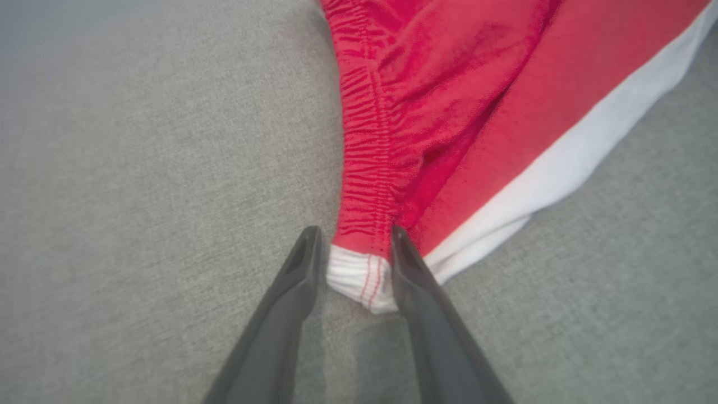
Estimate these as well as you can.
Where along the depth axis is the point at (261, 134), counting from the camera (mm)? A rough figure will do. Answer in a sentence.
The camera is separated from the point at (261, 134) by 127 mm.

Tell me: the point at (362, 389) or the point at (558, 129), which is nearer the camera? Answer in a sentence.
Of the point at (362, 389) and the point at (558, 129), the camera is closer to the point at (362, 389).

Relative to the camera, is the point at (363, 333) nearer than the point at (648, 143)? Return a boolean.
True

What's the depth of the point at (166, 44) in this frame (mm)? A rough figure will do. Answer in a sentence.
The depth of the point at (166, 44) is 167 mm.

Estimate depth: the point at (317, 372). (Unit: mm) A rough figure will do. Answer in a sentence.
The depth at the point at (317, 372) is 87 mm.

